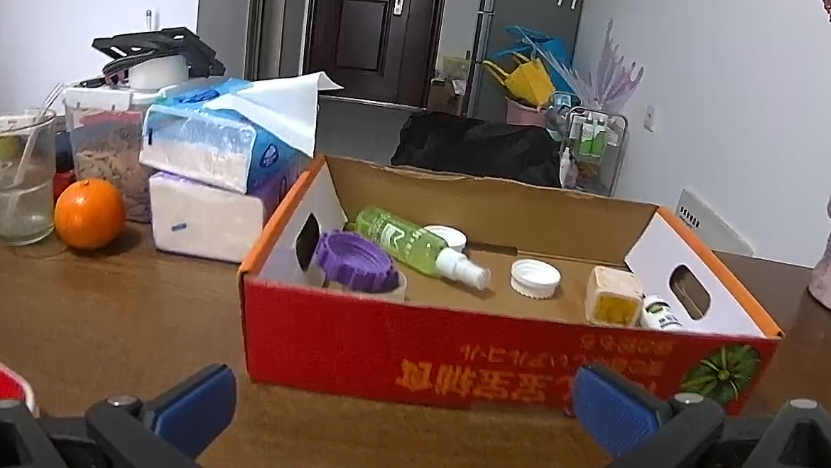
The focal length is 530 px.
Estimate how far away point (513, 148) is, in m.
1.554
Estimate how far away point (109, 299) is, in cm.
34.7
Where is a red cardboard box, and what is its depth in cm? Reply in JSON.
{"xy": [454, 346], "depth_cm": 27.8}
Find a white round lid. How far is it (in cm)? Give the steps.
Pixel: (533, 278)
Opposite edges: (511, 273), (558, 285)
Span in the image = √((558 − 511)² + (285 − 273)²) = 49 px
Real span ≈ 4.2 cm
Distance from the camera = focal length × real span / span in the image = 530 × 4.2 / 49 = 45.4 cm
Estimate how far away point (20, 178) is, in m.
0.371
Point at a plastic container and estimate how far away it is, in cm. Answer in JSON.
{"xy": [415, 246], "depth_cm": 43.9}
